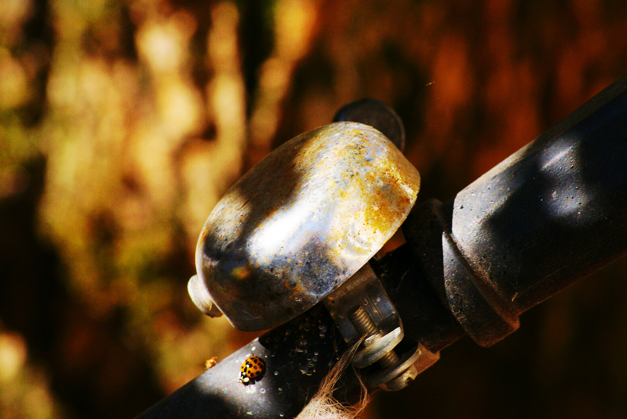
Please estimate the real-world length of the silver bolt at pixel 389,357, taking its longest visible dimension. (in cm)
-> 1.8 centimetres.
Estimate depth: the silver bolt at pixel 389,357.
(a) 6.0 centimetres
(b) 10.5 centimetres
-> (b)
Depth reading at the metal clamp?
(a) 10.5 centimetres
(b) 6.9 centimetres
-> (a)
